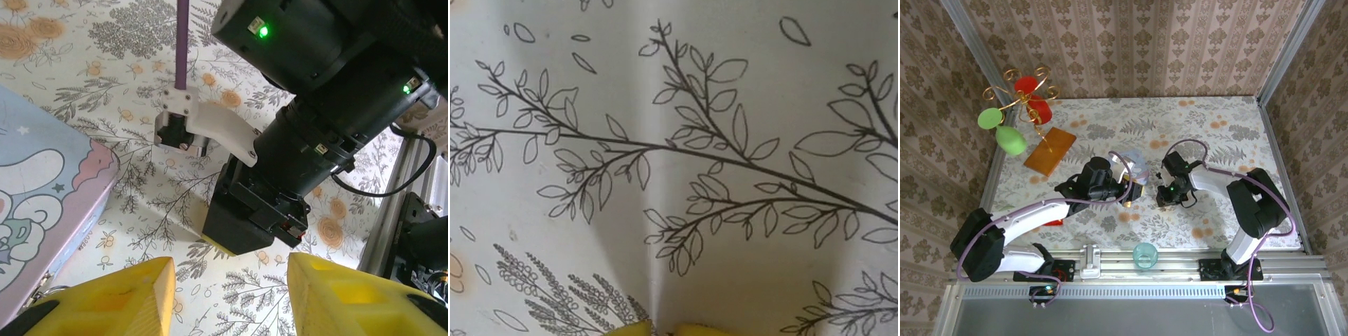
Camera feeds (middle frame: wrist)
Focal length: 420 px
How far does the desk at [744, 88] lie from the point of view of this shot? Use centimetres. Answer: 6.8 centimetres.
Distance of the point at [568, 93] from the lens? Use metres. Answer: 0.080 metres.
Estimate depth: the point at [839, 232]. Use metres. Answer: 0.070 metres.
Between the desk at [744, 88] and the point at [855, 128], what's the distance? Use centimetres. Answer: 1.8 centimetres.
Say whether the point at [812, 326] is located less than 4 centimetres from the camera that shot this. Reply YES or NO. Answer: NO.
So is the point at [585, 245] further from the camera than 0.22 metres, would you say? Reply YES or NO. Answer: NO.
